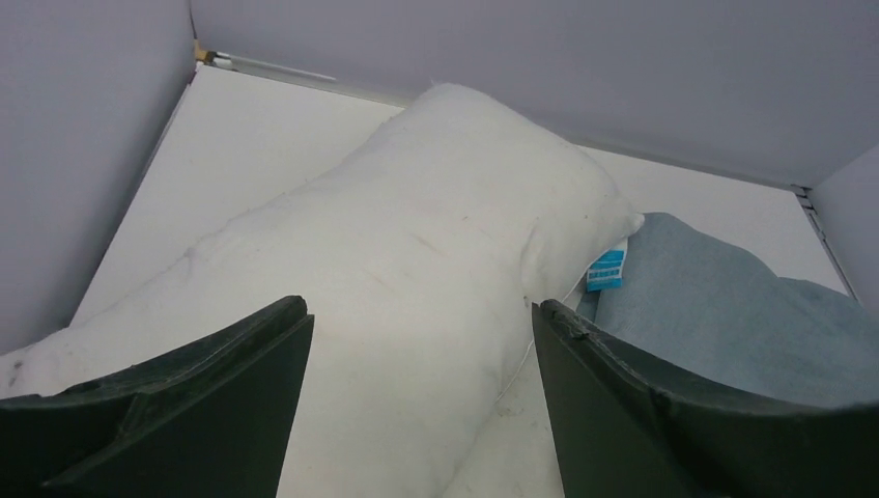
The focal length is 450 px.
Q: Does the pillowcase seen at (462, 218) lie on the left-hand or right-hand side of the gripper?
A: I'd say right.
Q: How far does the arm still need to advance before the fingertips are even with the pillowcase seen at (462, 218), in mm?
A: Looks like 198 millimetres.
